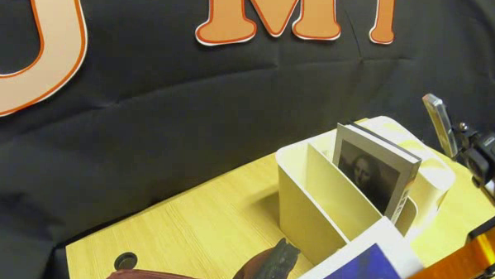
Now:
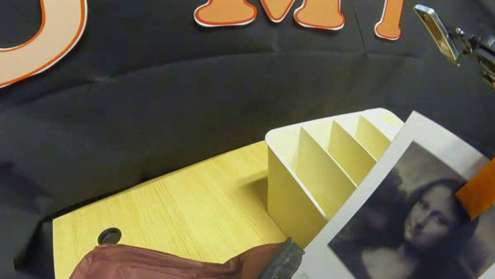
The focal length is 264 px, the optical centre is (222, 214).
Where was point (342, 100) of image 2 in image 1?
[343, 108]
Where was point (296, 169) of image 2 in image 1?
[305, 184]
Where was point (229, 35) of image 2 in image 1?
[231, 52]
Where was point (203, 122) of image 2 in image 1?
[210, 142]
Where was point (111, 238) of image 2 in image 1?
[127, 262]
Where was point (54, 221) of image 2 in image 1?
[68, 248]
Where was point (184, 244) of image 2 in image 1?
[201, 264]
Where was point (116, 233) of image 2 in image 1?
[131, 257]
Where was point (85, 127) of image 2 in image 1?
[94, 153]
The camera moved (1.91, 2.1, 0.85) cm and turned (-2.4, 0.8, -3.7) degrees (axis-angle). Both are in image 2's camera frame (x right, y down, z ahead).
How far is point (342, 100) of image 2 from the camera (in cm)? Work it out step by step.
In image 1: (343, 108)
Lens distortion: too large to triangulate
Depth ~ 66.6 cm
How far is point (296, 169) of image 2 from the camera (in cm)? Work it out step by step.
In image 1: (305, 184)
Lens distortion: too large to triangulate
Depth ~ 52.5 cm
